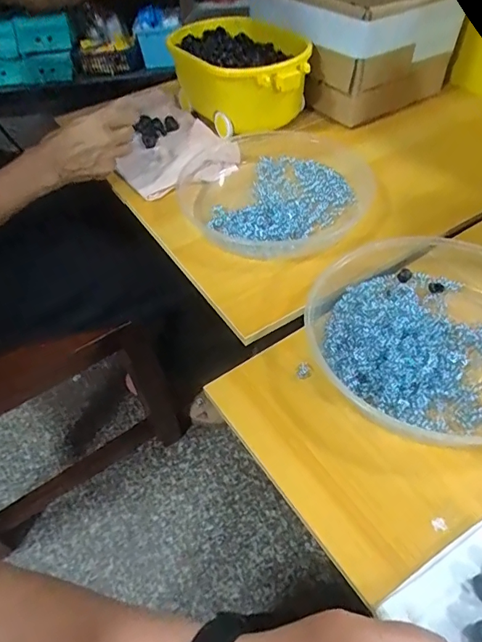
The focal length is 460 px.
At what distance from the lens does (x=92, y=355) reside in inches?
25.97

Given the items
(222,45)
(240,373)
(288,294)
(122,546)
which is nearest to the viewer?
(240,373)

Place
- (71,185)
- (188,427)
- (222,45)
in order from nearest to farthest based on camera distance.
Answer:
1. (71,185)
2. (222,45)
3. (188,427)

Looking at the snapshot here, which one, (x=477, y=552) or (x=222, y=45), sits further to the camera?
(x=222, y=45)

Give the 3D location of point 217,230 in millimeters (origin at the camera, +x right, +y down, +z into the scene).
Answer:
(-28, -105, 540)

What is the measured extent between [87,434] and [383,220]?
72.4cm

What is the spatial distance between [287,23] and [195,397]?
0.66m

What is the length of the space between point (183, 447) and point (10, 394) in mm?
420

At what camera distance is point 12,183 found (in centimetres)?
52.1

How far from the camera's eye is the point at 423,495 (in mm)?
356

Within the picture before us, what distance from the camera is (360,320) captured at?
17.06 inches

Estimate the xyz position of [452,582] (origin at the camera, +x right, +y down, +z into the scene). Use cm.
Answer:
(14.2, 17.5, 31.2)

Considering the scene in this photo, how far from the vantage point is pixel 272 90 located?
2.055ft

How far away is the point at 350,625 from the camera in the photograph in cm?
23.7

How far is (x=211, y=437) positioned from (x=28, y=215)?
0.57m

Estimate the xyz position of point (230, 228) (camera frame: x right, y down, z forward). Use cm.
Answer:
(-1.2, -10.6, 53.6)

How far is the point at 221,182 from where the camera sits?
24.25 inches

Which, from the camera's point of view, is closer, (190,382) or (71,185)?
(71,185)

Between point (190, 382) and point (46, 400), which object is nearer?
point (190, 382)

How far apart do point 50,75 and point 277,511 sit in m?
1.71

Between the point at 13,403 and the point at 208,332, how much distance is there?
0.30m

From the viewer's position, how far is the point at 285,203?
0.57 m

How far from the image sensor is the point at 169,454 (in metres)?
0.94
